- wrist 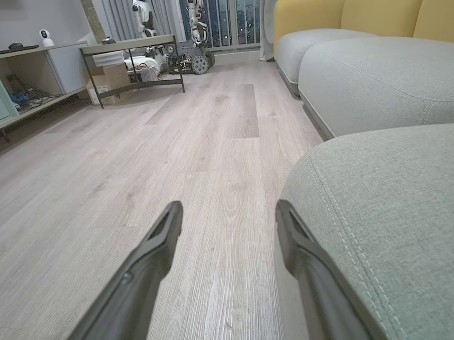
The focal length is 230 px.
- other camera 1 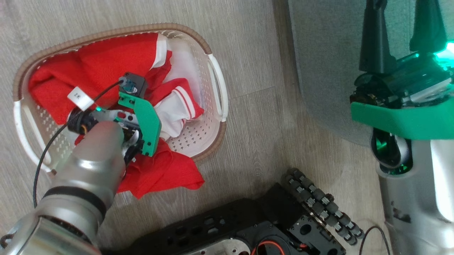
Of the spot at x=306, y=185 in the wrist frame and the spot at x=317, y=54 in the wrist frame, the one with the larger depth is the spot at x=317, y=54 in the wrist frame.
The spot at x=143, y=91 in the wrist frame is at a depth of 7.8 feet.
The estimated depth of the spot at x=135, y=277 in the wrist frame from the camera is 0.3 feet.
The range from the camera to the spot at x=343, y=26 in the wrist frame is 7.0 feet.
